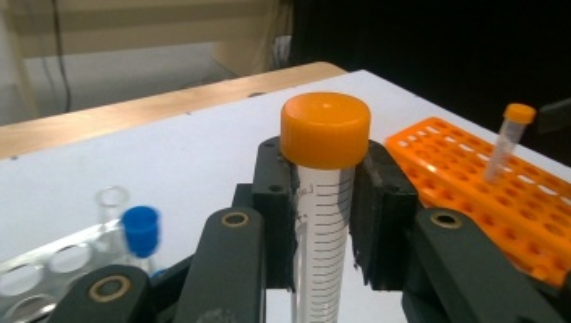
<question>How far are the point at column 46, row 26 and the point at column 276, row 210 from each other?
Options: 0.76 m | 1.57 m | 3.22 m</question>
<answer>1.57 m</answer>
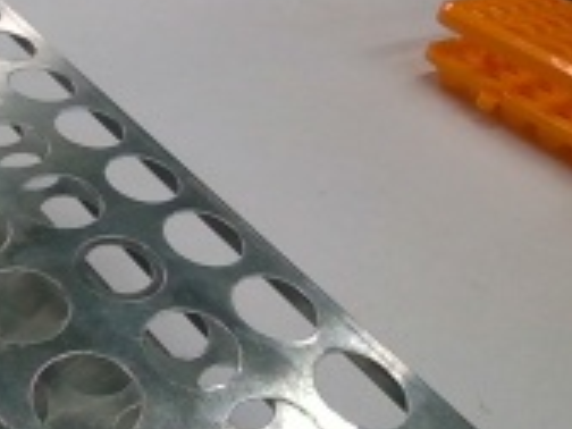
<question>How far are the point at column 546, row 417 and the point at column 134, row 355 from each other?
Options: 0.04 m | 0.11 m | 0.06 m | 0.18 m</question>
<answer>0.18 m</answer>
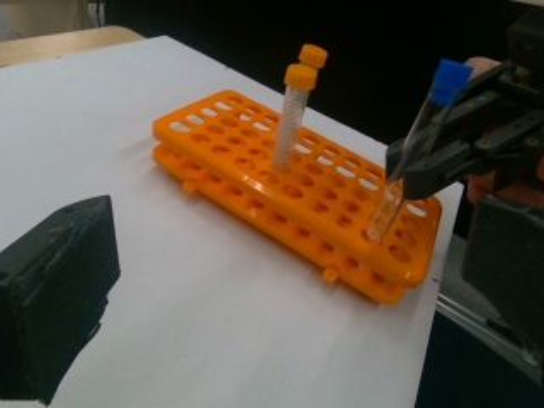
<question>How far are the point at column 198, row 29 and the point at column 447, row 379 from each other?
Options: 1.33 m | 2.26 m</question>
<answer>1.33 m</answer>
